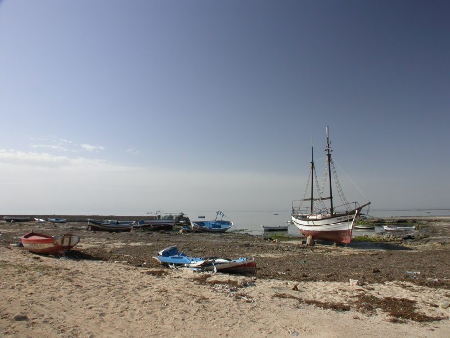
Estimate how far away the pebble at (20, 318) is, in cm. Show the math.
Endpoints: (13, 318), (27, 317)
True size ≈ 22.2 cm
Size in the image = √((27 - 13)² + (318 - 317)²) = 14 px
Focal length ≈ 490 px
Depth = focal length × true size / size in the image = 490 × 22.2 / 14 = 777.0 cm
